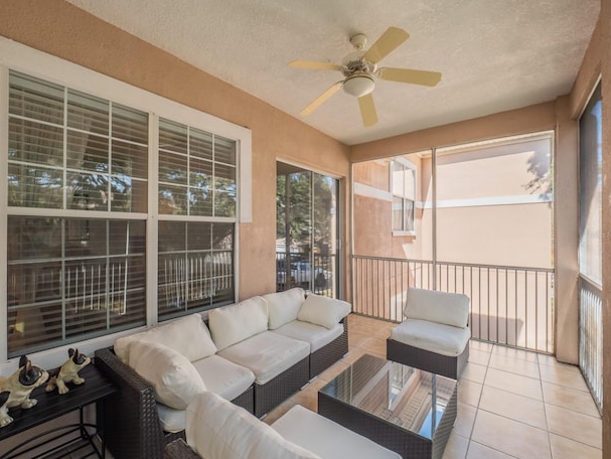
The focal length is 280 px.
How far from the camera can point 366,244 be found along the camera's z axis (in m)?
5.10

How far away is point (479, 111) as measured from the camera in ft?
11.9

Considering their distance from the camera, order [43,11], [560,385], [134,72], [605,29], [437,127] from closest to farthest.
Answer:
[605,29]
[43,11]
[134,72]
[560,385]
[437,127]

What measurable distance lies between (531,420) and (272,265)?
9.18 ft

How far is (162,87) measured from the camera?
2441mm

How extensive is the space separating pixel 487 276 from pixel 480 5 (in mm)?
3318

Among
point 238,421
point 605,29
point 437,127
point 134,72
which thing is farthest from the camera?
point 437,127

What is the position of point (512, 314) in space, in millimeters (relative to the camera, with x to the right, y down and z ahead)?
(3278, 1352, 4403)

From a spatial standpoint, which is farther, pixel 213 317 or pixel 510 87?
pixel 510 87

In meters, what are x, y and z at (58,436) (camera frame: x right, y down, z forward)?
(-1.55, 1.30, 1.68)

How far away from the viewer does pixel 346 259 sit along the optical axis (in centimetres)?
495

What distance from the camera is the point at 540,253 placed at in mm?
3634

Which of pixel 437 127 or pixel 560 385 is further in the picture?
pixel 437 127

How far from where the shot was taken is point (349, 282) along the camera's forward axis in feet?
16.2

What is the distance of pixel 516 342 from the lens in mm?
3616

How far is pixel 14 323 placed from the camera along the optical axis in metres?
1.73

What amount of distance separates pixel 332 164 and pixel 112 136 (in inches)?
125

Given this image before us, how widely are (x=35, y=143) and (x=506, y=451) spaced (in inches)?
149

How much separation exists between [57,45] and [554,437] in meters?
4.44

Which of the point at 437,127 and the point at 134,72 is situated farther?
the point at 437,127

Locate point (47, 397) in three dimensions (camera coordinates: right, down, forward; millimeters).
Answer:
(-1462, 951, 1522)

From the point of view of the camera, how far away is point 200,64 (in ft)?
8.67

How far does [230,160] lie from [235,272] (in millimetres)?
1253
